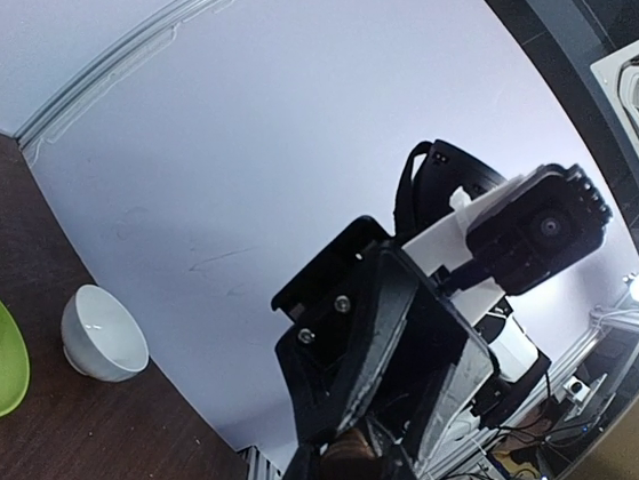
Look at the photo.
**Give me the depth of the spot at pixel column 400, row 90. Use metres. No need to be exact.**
~0.67 metres.

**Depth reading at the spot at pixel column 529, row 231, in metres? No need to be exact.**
~0.13 metres.

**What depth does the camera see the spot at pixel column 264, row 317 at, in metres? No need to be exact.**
~0.64 metres.

